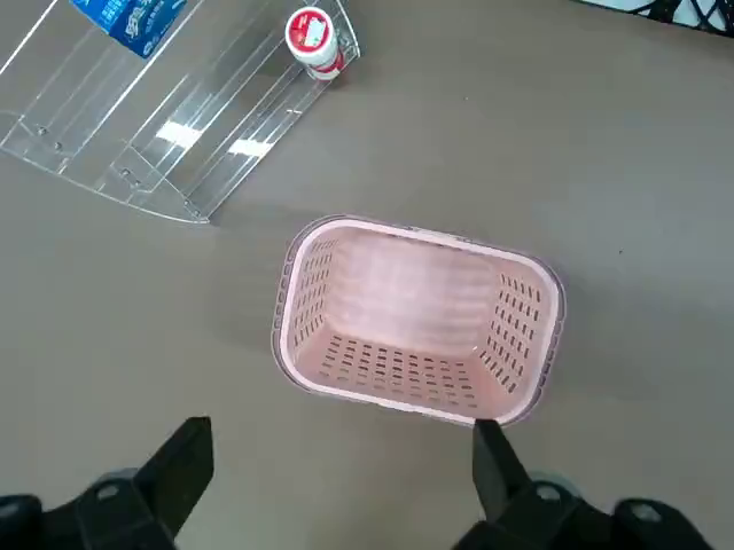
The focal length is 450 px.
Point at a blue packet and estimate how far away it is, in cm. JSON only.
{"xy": [126, 17], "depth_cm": 36.8}
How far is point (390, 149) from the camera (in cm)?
61.5
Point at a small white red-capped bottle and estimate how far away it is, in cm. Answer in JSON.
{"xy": [311, 38], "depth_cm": 48.4}
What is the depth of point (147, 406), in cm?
69.1
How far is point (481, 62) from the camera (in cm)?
59.2
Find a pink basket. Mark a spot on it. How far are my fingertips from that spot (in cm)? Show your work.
Where the fingertips would meet: pixel (345, 425), depth ~ 15.6 cm
Pink basket: pixel (418, 320), depth ~ 64.7 cm
Forward = object depth - fingertip depth = 64.7 - 15.6 = 49.1 cm
Right of the fingertips ~ 7.9 cm
Down from the fingertips ~ 0.6 cm
Distance = sqrt(forward**2 + right**2 + down**2) = sqrt(49.1**2 + 7.9**2 + 0.6**2) = 49.7 cm
